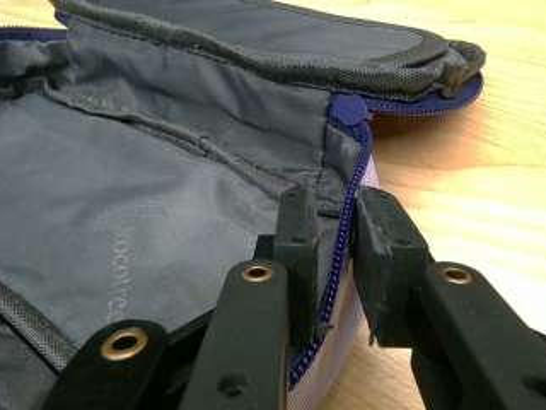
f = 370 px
Estimate the distance from the camera to the spot at 145,171. Tell me briefly.
Roughly 16.9 centimeters from the viewpoint.
Tell me the distance from the viewpoint to the spot at 326,306. Tell me briefly.
About 8.4 centimeters.
Given the spot at 396,255 and the spot at 210,255, return the one farther from the camera. Tell me briefly.
Farther: the spot at 210,255
I want to know how far the spot at 104,313 is from the camera. Tell me briefly.
11.6 centimeters or so.
Work out how far the spot at 499,188 is from the camera's viewpoint. Tell me briefly.
13.9 centimeters, roughly.
